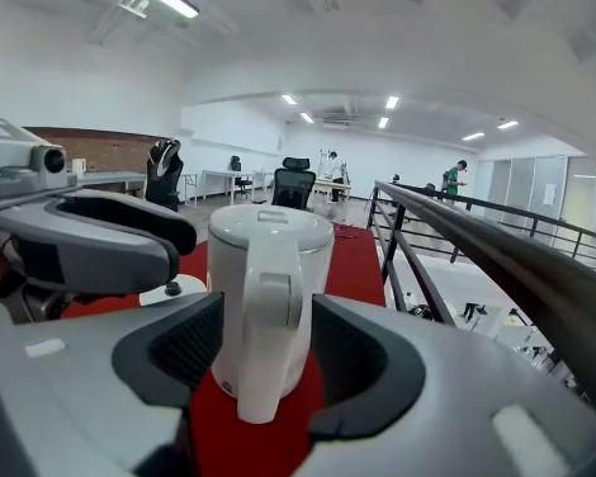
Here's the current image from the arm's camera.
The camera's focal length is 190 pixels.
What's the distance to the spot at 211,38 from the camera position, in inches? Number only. 74.2
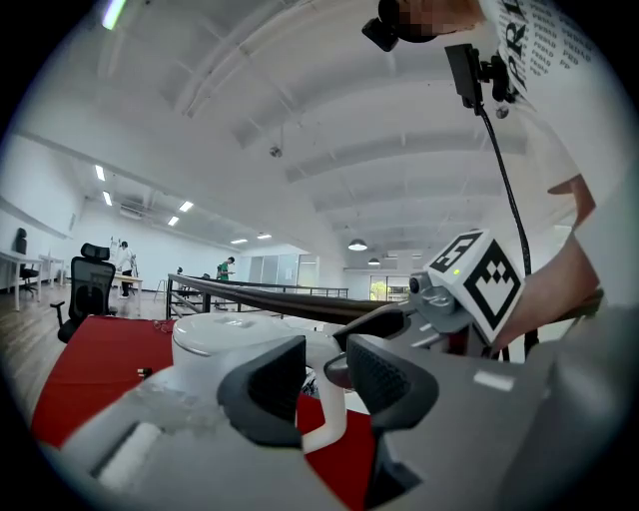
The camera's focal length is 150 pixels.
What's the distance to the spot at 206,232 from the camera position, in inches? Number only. 189.1
